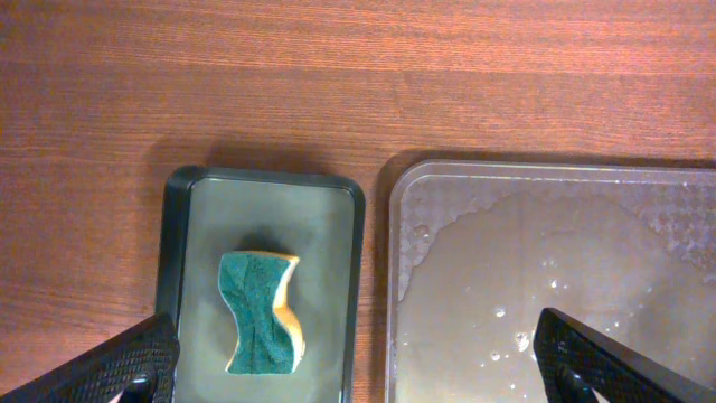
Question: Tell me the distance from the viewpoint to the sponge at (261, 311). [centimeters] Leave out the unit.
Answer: 34.1

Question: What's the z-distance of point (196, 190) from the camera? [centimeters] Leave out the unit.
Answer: 37.6

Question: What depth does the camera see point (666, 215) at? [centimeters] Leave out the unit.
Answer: 39.7

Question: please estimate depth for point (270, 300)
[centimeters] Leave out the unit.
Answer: 34.4

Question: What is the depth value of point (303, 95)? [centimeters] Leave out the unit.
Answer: 38.9

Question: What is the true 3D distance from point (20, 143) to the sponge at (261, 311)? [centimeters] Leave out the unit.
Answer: 31.0

